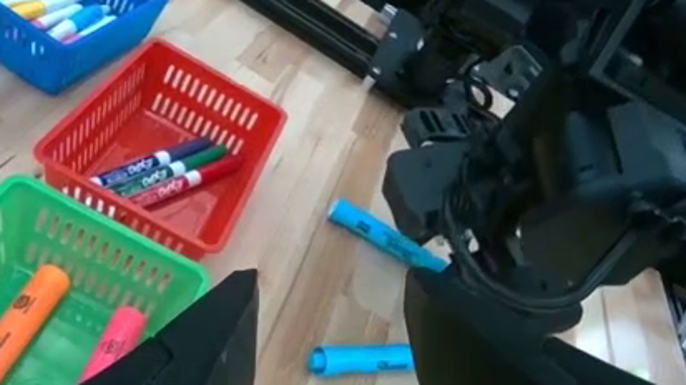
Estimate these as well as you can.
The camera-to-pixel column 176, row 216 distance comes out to 35.5 cm.
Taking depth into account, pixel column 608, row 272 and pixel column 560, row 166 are 5.4 cm apart.
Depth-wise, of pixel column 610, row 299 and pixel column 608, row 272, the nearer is pixel column 608, row 272.
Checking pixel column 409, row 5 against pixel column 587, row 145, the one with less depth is pixel column 587, row 145.
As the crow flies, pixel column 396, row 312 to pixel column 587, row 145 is 20.1 cm.
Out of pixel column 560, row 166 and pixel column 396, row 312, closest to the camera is pixel column 560, row 166.
